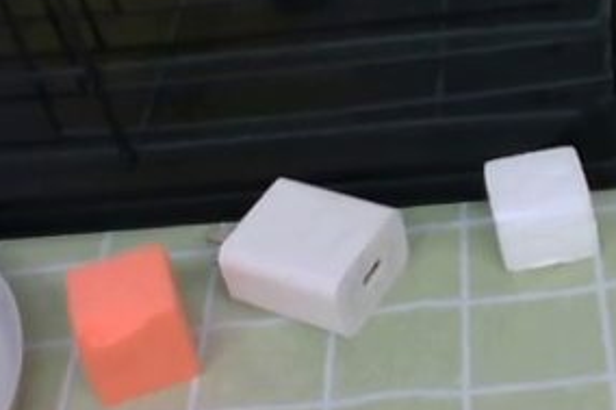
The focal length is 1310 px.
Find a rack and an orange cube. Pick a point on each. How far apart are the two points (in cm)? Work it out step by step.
Rack: pixel (391, 7), depth ~ 61.2 cm
Orange cube: pixel (126, 311), depth ~ 45.6 cm
Gap across the image ~ 15.2 cm
Depth gap = 61.2 - 45.6 = 15.6 cm
Total distance = sqrt(gap across the image**2 + depth gap**2) = sqrt(15.2**2 + 15.6**2) = 21.8 cm
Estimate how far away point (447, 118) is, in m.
0.514
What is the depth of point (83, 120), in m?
0.557
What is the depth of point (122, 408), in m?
0.471
